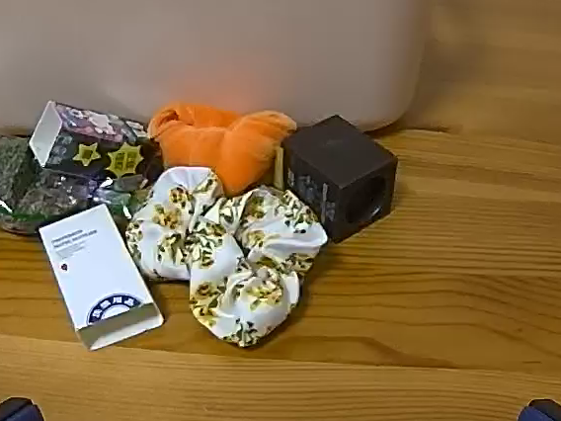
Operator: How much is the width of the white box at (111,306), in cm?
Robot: 3.1
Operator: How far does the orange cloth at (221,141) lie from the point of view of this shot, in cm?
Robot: 31.9
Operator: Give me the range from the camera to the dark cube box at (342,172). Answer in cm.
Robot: 30.2
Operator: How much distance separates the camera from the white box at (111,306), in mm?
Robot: 272
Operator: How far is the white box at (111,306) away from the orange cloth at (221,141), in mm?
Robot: 91
